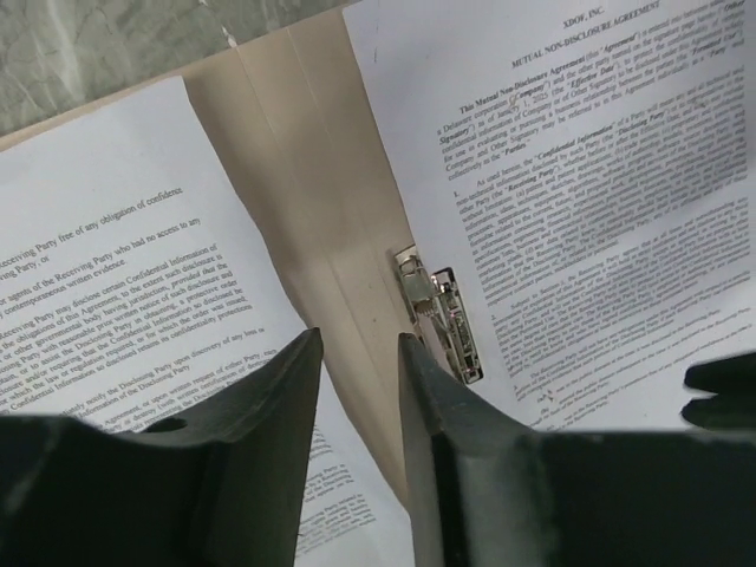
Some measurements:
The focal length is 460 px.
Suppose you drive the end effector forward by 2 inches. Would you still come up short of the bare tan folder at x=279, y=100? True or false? True.
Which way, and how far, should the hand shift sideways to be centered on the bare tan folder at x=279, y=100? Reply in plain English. 1.3 inches left, approximately.
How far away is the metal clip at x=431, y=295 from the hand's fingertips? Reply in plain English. About 3.4 inches straight-line.
